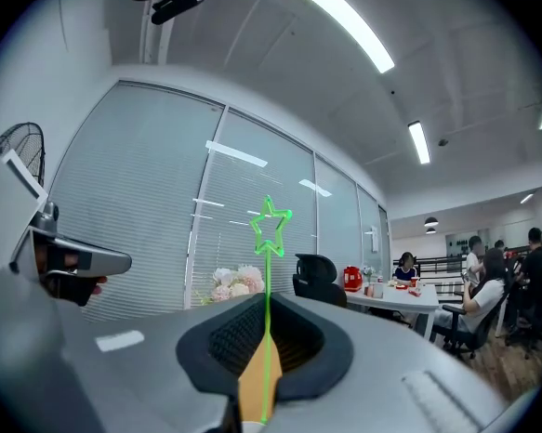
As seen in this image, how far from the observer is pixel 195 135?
3.037 feet

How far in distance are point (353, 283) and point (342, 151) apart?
84.03 inches

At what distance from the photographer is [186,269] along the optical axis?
2.406ft

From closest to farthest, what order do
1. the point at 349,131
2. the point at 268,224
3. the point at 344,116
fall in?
1. the point at 268,224
2. the point at 344,116
3. the point at 349,131

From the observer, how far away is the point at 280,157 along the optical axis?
1346 millimetres

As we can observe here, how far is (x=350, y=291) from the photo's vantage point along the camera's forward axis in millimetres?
1389

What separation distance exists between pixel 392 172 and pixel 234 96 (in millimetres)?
4399

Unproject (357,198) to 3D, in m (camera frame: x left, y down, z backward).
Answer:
(-1.473, -0.319, -2.195)

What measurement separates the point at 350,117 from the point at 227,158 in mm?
2621

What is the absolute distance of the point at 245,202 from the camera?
1.045 m

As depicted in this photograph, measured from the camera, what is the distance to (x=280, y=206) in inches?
47.81

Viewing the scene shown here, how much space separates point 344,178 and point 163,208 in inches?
90.59

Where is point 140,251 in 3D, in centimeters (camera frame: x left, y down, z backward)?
(74.6, 19.3, -61.7)

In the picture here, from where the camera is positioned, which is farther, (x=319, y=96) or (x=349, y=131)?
(x=349, y=131)

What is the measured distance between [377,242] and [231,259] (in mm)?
2944

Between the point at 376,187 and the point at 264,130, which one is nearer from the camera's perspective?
the point at 264,130

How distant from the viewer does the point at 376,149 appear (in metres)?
2.770

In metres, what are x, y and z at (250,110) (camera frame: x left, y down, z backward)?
(0.208, -1.119, -1.280)

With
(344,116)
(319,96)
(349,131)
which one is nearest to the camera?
(319,96)

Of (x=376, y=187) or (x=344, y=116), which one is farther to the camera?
(x=376, y=187)

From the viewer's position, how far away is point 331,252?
1.493 metres

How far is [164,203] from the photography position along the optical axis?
0.742 m

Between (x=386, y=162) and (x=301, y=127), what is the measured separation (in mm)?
2970
